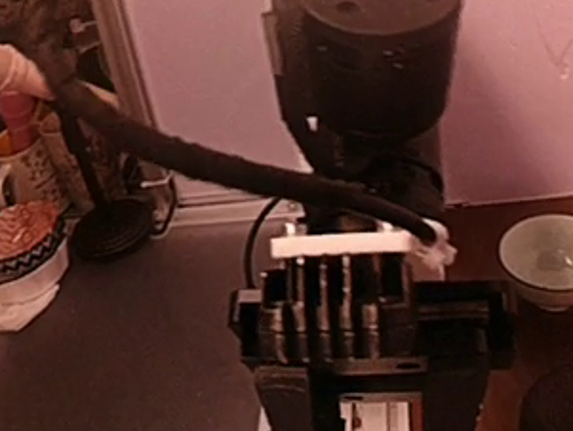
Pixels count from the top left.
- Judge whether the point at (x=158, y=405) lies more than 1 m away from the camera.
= No.
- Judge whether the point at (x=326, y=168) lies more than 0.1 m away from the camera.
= Yes.
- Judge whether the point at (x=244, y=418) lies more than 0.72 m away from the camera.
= No.
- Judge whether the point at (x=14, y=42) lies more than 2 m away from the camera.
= No.
